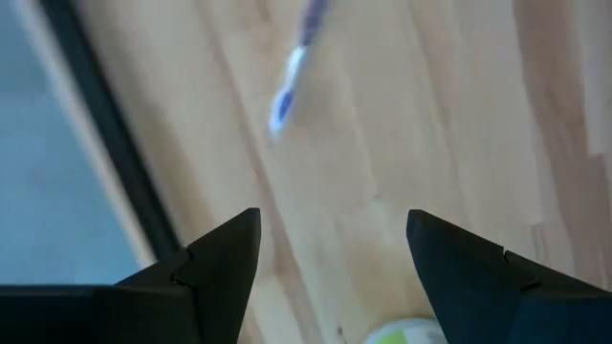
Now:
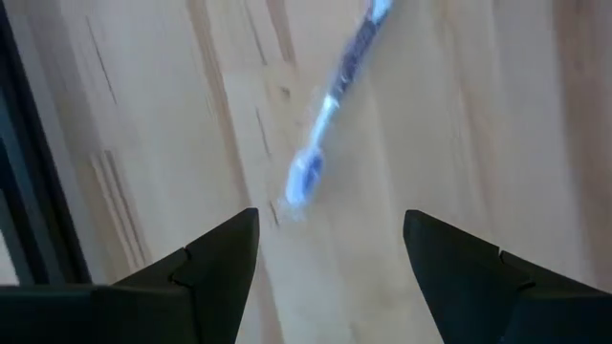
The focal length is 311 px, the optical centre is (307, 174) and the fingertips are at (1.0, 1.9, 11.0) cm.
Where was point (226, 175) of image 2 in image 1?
[230, 112]
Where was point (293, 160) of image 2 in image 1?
[274, 97]
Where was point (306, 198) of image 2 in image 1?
[283, 122]
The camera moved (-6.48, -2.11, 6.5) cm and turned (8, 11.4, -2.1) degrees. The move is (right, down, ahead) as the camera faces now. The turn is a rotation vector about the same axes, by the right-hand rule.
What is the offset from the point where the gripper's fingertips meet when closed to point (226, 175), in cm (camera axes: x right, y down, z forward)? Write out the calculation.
In image 1: (230, 112)
Lens distortion: small
Without the rotation = (230, 112) rotated by (-8, -11.4, 2.1) degrees = (164, 149)
Parallax in x = 164 - 226 = -62 px
Pixels from centre = 164 - 307 = -143 px
Depth = (focal length × move right - pixels from centre × move ahead) / parallax = (311 × (-6.48) - (-143) × 6.5) / (-62) = (-2015.28 - (-929.5)) / (-62) = -1085.78 / (-62) = 17.5 cm
Right of the camera = (x - centre x) × depth / focal length = (226 - 307) × 17.5 / 311 = -4.6 cm
Down from the camera = (y - centre y) × depth / focal length = (175 - 174) × 17.5 / 311 = 0.1 cm
Offset = (right, down, depth) - fingertips = (-4.6, 0.1, 17.5) - (1.0, 1.9, 11.0) = (-5.6, -1.8, 6.5) cm
Between the fingers? no
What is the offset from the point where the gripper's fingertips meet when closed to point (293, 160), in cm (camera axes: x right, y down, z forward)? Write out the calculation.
In image 1: (274, 97)
Lens distortion: small
Without the rotation = (274, 97) rotated by (-8, -11.4, 2.1) degrees = (213, 137)
Parallax in x = 213 - 293 = -80 px
Pixels from centre = 213 - 307 = -94 px
Depth = (focal length × move right - pixels from centre × move ahead) / parallax = (311 × (-6.48) - (-94) × 6.5) / (-80) = (-2015.28 - (-611)) / (-80) = -1404.28 / (-80) = 17.6 cm
Right of the camera = (x - centre x) × depth / focal length = (293 - 307) × 17.6 / 311 = -0.8 cm
Down from the camera = (y - centre y) × depth / focal length = (160 - 174) × 17.6 / 311 = -0.8 cm
Offset = (right, down, depth) - fingertips = (-0.8, -0.8, 17.6) - (1.0, 1.9, 11.0) = (-1.8, -2.7, 6.6) cm
Between the fingers? no
